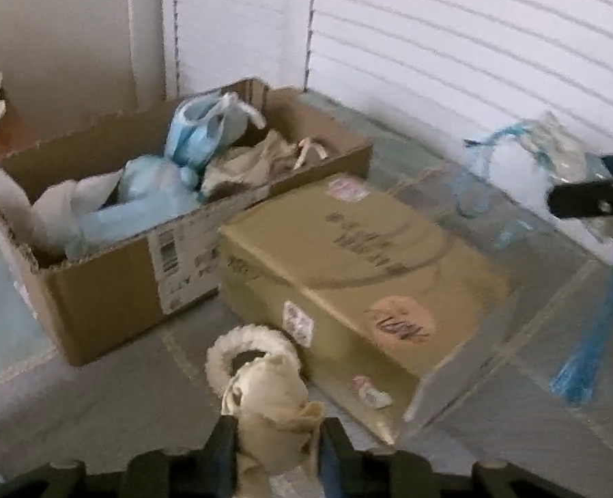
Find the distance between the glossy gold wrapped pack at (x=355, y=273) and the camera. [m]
0.231 m.

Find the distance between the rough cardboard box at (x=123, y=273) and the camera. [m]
0.234 m.

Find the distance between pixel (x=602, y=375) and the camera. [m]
0.270 m.

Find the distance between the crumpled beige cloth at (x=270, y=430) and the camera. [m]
0.133 m.

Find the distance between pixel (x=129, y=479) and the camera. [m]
0.081 m.

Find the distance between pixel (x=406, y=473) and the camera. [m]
0.087 m.

